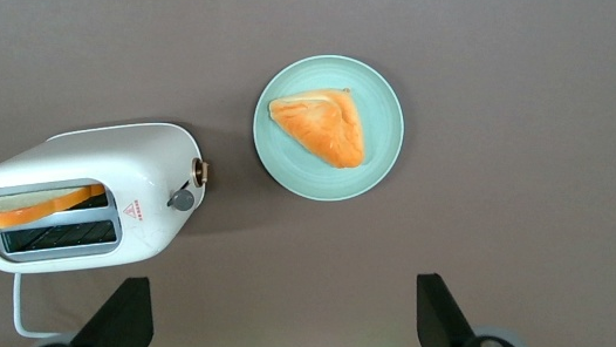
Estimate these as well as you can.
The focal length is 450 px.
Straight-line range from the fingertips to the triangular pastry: 43 cm.
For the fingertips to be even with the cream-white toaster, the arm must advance 32 cm.
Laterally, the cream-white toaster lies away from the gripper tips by 21 cm left.
